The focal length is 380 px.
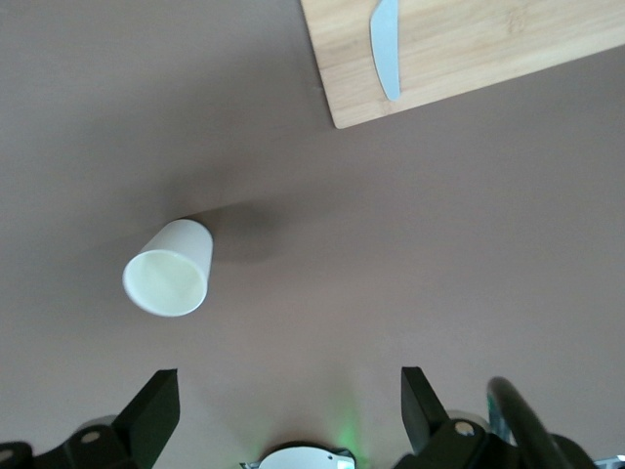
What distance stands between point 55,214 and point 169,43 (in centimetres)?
22.4

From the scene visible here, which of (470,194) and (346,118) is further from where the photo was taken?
(470,194)

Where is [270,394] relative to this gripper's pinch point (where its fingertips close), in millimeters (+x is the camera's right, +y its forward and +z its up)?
(-54, 393, -174)

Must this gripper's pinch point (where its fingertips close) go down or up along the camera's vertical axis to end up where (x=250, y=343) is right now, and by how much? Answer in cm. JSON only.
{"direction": "down", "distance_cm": 8.4}

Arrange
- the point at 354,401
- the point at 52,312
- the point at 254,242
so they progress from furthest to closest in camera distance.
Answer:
1. the point at 354,401
2. the point at 52,312
3. the point at 254,242

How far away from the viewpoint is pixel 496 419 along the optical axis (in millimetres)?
120

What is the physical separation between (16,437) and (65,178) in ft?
1.575

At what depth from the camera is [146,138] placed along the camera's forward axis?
36.4 cm

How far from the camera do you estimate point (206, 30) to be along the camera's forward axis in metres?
0.320

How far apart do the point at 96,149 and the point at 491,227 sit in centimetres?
42.4

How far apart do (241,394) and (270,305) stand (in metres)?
0.178

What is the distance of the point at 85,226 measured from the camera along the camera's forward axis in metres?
0.410

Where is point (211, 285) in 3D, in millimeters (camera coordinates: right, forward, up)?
(-124, 455, -60)

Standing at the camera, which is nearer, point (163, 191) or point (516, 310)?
point (163, 191)

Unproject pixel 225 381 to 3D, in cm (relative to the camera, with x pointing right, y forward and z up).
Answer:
(-12.9, 54.1, -20.9)

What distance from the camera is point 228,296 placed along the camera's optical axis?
464 mm

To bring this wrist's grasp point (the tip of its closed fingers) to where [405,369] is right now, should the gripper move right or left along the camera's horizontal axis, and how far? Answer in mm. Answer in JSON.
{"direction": "right", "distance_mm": 45}

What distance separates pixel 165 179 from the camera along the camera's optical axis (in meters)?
0.385

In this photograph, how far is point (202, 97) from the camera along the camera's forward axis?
13.65 inches

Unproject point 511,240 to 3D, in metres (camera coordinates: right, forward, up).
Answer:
(0.227, 0.434, -0.006)

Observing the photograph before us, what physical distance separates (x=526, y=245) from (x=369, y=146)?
227 millimetres

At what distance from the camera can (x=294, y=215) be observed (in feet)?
1.344

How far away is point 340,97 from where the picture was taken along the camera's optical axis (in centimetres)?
34.1

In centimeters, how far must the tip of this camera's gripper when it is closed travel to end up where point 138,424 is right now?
6.5

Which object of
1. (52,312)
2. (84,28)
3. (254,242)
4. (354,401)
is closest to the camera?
(84,28)

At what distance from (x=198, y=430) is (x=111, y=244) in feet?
1.145

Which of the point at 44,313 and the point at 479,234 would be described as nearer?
the point at 479,234
